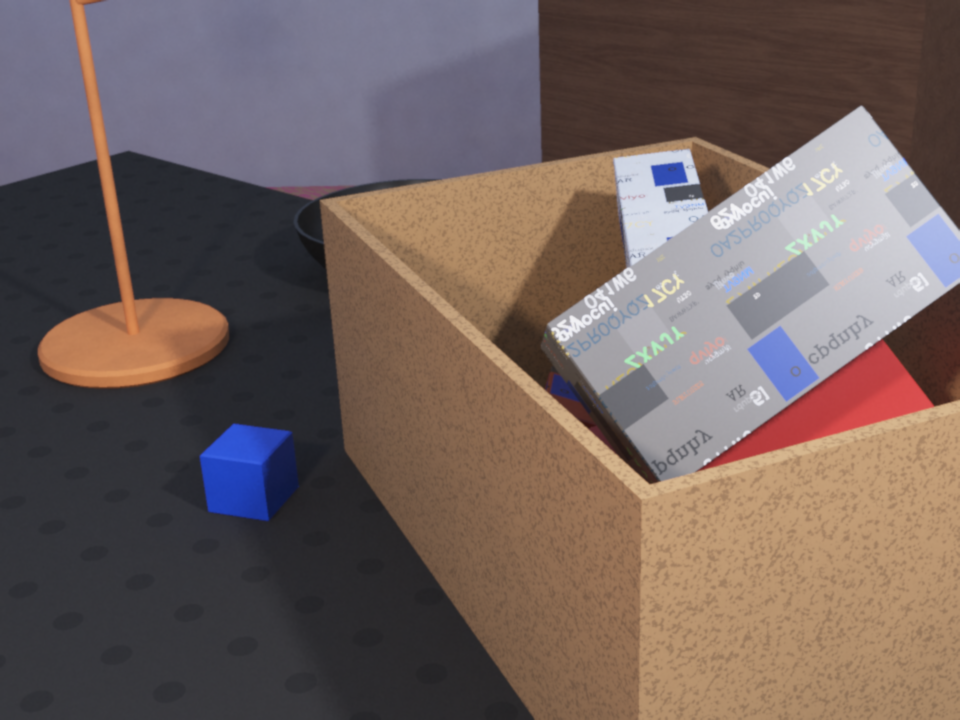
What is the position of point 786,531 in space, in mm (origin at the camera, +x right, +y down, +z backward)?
(114, 64, -472)

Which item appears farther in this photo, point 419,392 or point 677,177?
point 677,177

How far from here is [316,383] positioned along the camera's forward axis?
919mm

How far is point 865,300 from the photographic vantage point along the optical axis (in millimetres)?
550

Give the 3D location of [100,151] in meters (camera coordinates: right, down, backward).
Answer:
(-0.274, -0.150, -0.916)

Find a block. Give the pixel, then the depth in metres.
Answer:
(249, 472), 0.741 metres

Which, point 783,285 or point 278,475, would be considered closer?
point 783,285

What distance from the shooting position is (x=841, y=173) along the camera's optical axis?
1.831 ft

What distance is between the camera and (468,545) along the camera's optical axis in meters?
0.627

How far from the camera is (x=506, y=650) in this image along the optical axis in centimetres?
60.6

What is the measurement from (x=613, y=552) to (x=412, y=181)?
0.745 m

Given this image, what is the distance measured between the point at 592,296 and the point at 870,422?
5.81 inches

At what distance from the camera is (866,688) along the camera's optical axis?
0.526 meters

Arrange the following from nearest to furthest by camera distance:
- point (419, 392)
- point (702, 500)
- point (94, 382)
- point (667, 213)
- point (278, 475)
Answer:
point (702, 500) → point (419, 392) → point (667, 213) → point (278, 475) → point (94, 382)

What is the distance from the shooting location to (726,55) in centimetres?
156.7

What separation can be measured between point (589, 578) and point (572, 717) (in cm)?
8.3

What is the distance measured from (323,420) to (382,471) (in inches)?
5.06

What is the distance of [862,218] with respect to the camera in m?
0.555
